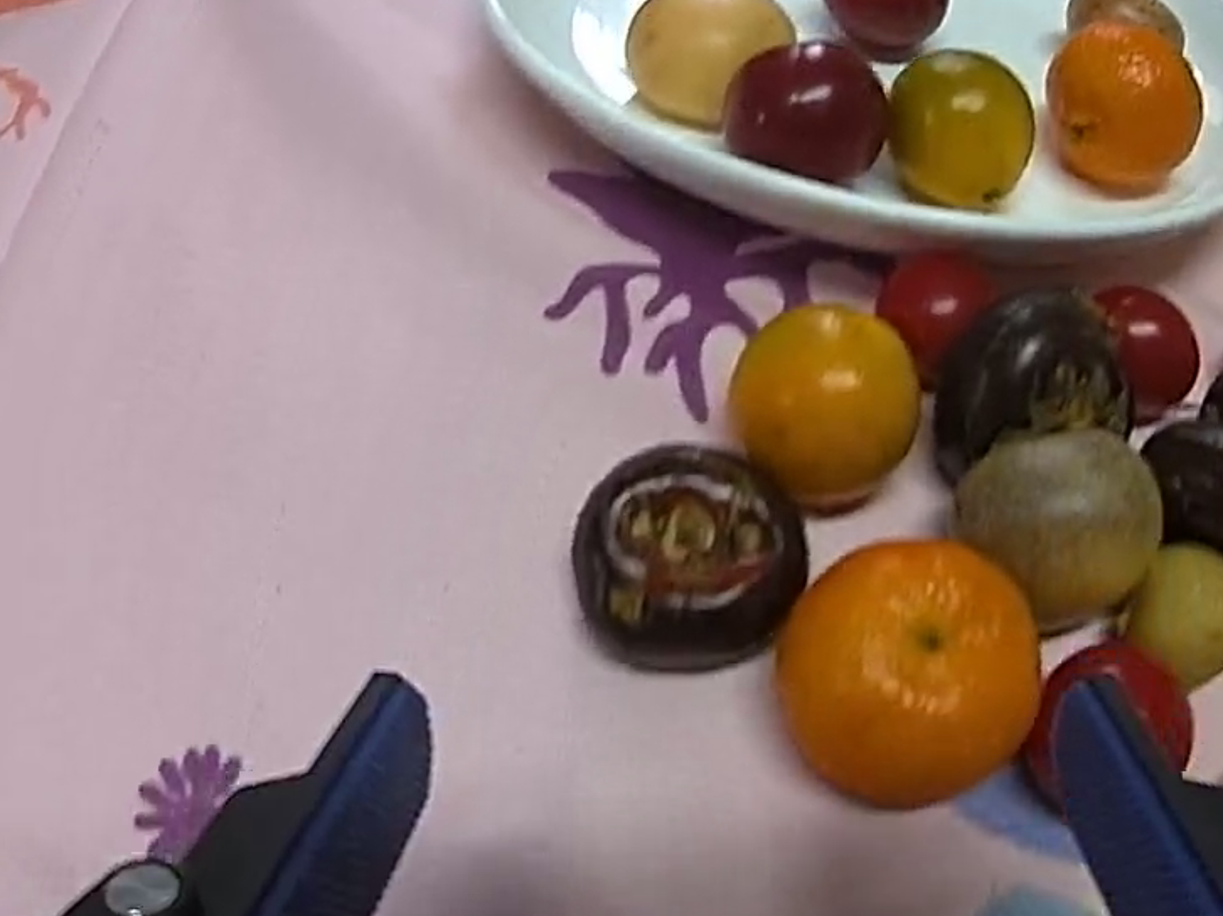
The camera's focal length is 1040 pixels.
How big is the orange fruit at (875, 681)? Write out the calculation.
Physical span ≈ 4.4 cm
Edge pixels: (780, 705), (1039, 640)
Span in pixels = √((1039 − 780)² + (705 − 640)²) = 267 px
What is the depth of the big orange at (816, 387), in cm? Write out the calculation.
Physical span ≈ 3.7 cm
Edge pixels: (759, 330), (895, 466)
Span in pixels = √((895 − 759)² + (466 − 330)²) = 192 px
Distance = focal length × physical span / span in pixels = 1040 × 3.7 / 192 = 20.0 cm
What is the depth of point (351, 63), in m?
0.285
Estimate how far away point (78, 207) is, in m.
0.237
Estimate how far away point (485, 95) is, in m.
0.281
